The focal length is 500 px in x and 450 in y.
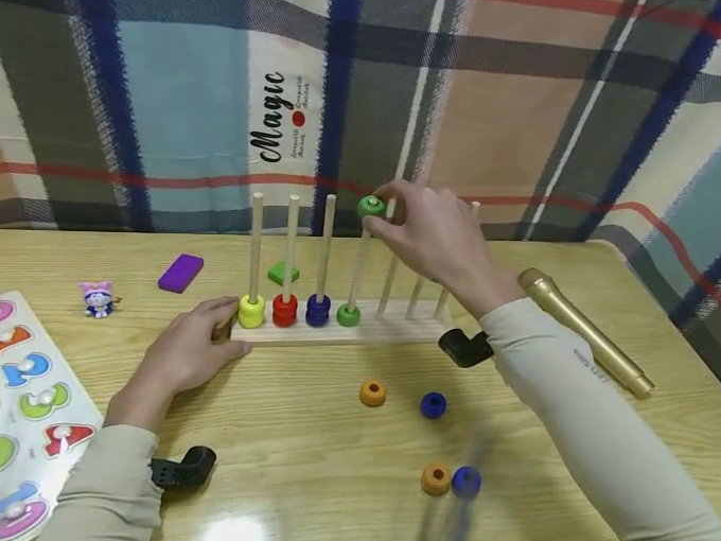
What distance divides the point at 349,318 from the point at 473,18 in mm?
408

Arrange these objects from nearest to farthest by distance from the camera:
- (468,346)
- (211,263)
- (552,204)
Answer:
1. (468,346)
2. (211,263)
3. (552,204)

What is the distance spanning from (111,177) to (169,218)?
91 millimetres

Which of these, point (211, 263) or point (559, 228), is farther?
point (559, 228)

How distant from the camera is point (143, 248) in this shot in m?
0.700

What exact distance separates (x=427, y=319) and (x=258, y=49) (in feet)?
1.364

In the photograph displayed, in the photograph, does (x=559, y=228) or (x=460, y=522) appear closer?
(x=460, y=522)

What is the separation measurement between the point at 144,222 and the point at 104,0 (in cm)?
31.5

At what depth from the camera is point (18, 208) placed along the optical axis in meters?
0.703

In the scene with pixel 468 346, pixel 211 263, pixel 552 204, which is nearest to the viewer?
pixel 468 346

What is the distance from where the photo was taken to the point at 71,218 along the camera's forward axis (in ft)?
2.368

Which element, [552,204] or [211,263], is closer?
[211,263]

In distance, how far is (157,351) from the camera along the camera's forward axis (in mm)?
514

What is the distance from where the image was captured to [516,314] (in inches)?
15.43

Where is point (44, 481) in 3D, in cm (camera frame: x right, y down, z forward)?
(-26.4, 19.6, 46.1)

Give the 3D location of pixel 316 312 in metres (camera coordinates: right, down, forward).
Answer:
(-0.052, 0.055, 0.614)

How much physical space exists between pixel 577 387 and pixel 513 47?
0.435 meters

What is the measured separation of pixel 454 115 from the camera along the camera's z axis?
2.039 feet

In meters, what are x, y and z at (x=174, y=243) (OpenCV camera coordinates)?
(-0.251, -0.041, 0.709)

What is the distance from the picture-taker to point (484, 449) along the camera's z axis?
0.531 meters

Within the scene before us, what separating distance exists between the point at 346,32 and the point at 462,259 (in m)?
0.316

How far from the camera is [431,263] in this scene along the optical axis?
16.20 inches

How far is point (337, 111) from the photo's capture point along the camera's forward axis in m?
0.621
